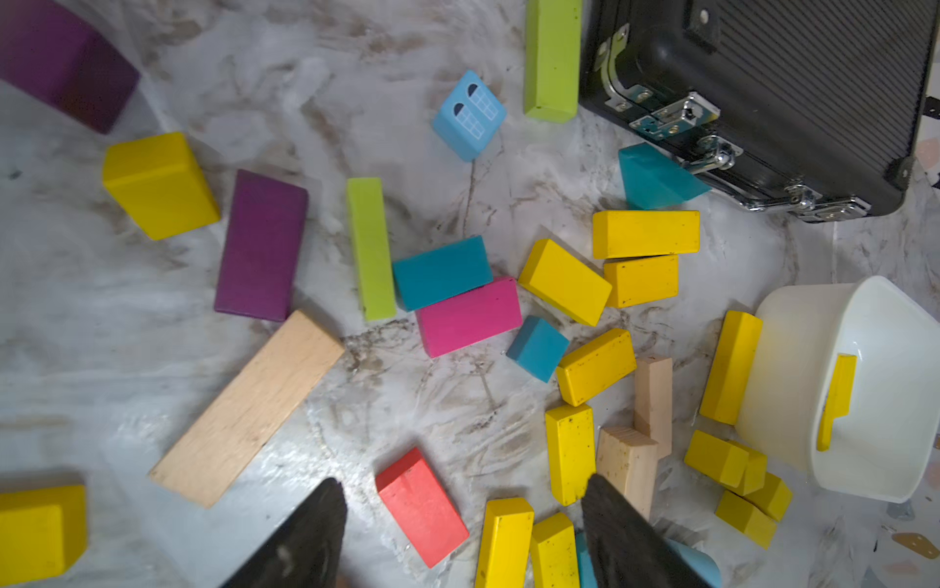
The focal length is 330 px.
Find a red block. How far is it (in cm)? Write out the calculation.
Location: (422, 503)
Endpoints: (393, 463), (451, 552)
Size in pixels = sqrt((451 - 393)**2 + (552 - 463)**2) = 106 px
True size ~ 6.2 cm
Distance from the camera = focal length * true size / size in pixels = 330 * 6.2 / 106 = 19.3 cm
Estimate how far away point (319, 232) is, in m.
0.168
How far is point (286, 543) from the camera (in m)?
0.070
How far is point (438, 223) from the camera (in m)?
0.190
